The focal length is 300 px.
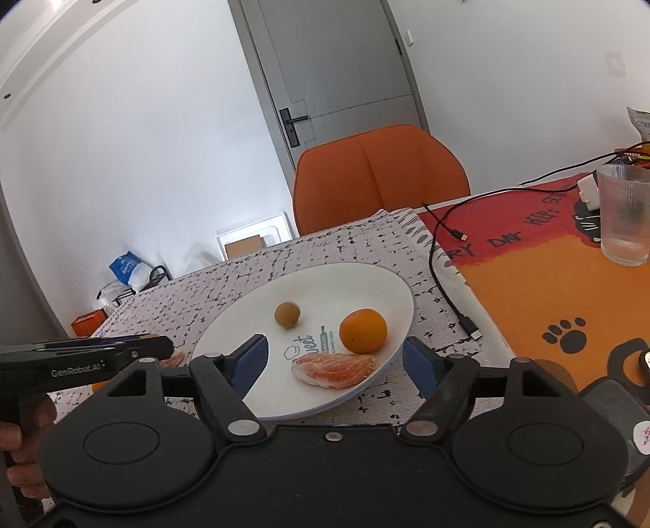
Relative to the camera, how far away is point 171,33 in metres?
1.23

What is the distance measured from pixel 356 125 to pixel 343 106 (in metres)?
0.14

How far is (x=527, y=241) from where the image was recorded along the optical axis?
33.2cm

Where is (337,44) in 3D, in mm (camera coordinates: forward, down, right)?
(1361, -1254, 19)

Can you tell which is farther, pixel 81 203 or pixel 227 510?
pixel 81 203

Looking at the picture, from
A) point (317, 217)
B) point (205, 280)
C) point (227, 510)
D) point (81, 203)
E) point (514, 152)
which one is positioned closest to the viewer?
point (227, 510)

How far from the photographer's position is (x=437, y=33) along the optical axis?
0.95m

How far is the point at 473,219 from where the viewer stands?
0.44 m

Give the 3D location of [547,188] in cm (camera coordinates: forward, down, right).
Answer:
(46.7, -15.6, 41.5)

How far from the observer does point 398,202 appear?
0.81 meters

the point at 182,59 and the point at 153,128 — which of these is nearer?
the point at 182,59

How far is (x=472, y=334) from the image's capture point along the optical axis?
0.723ft

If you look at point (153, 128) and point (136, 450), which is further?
point (153, 128)

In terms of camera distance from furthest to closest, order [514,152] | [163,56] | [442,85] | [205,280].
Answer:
[163,56] > [442,85] > [514,152] > [205,280]

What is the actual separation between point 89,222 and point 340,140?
6.668 feet

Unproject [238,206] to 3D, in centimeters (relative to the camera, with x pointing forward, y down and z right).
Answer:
(174.5, -37.6, -57.5)

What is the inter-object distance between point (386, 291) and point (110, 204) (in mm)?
2177

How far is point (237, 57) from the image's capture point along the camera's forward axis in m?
1.36

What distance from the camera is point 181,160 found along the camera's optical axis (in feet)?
5.26

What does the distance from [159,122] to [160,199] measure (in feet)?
1.65

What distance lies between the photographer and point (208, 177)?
5.449 feet

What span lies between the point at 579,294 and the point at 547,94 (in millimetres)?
681

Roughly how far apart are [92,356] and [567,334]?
0.33 meters
